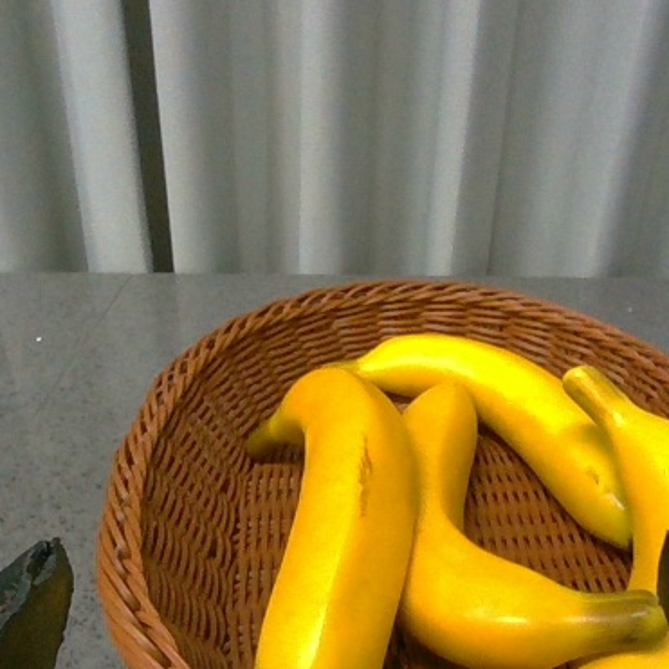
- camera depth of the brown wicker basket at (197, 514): 31.0 centimeters
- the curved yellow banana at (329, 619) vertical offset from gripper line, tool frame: 10.1 centimeters down
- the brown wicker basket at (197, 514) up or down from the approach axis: down
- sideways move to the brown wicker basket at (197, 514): 4.6 centimeters left
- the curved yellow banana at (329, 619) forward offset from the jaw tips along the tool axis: 8.0 centimeters
